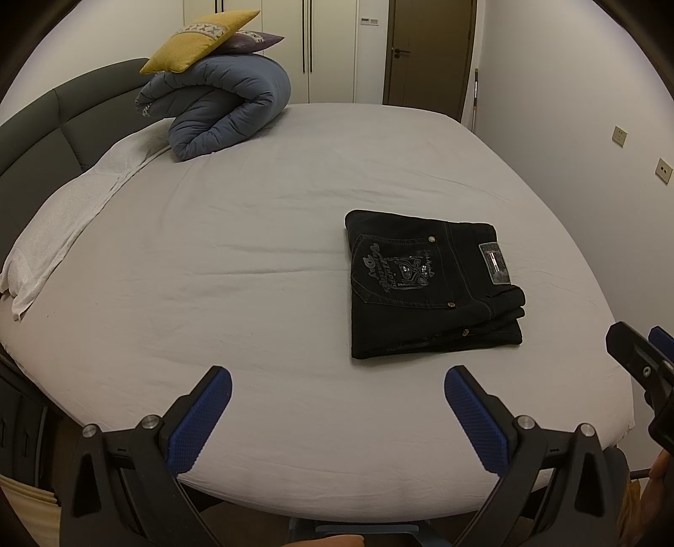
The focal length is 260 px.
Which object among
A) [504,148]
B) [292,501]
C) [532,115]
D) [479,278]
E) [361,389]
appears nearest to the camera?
[292,501]

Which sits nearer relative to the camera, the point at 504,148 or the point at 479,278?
the point at 479,278

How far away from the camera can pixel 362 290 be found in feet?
1.041

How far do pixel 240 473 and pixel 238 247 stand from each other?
34.3 centimetres

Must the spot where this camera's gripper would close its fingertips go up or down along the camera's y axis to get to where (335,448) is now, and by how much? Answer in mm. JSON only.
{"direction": "down", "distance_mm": 124}

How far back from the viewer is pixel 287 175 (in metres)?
0.576

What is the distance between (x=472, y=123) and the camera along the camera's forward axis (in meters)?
2.079

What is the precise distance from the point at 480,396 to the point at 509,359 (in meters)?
0.274

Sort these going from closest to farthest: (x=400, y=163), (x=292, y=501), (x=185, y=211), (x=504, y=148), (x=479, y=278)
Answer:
1. (x=292, y=501)
2. (x=479, y=278)
3. (x=185, y=211)
4. (x=400, y=163)
5. (x=504, y=148)

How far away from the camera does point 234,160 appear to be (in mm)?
664

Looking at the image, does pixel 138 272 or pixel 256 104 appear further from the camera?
pixel 256 104

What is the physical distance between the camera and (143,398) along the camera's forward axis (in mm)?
238

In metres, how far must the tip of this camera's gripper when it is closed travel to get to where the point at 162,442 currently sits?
0.094

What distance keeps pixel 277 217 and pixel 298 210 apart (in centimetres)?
4.3

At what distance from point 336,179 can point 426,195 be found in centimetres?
20.3

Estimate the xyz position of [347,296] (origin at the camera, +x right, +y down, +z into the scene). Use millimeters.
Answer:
(8, 7, 351)

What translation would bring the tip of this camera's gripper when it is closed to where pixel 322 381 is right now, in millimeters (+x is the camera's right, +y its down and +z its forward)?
(-22, 66, 145)

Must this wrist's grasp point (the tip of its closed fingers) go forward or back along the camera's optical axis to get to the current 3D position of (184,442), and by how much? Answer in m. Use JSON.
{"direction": "back", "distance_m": 0.068}

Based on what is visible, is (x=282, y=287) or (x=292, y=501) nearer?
(x=292, y=501)

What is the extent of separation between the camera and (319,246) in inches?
16.24

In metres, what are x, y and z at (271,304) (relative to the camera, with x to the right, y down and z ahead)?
(-0.094, 0.018, 0.340)

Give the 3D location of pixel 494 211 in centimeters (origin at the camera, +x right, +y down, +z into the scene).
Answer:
(34.9, -18.1, 50.1)

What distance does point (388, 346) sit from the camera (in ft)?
0.915

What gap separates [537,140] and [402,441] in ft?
6.720

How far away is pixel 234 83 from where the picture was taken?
2.004ft

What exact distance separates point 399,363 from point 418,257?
158 mm

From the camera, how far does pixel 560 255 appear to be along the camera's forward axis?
423 mm
